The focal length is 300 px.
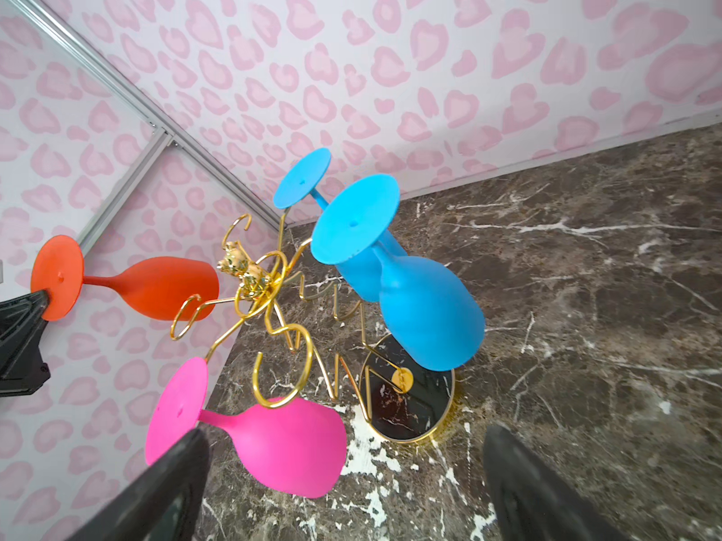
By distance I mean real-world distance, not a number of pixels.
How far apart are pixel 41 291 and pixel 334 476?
32.4 cm

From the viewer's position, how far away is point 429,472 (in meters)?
0.390

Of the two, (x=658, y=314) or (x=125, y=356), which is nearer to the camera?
(x=658, y=314)

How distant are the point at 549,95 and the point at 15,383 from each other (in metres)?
0.732

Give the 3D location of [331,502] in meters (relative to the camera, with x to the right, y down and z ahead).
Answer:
(-0.044, 0.320, 0.441)

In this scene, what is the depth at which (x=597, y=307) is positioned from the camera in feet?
1.242

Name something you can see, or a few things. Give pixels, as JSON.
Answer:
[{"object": "pink glass", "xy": [288, 445]}, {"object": "gold wire rack", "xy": [251, 275]}]

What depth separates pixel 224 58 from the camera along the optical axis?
1.873 feet

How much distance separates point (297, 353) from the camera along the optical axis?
63.9cm

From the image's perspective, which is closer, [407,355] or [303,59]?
[407,355]

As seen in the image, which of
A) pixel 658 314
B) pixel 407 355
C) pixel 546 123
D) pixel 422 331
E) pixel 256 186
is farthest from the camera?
pixel 256 186

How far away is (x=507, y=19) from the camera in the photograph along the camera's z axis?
412 mm

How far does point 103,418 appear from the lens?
0.632 m

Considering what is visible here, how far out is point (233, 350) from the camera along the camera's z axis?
782mm

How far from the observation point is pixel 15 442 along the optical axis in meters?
0.529

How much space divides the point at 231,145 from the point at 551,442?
0.836 metres

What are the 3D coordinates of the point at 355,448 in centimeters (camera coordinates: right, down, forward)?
(-1.0, 25.5, 46.1)

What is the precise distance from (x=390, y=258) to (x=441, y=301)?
54 millimetres
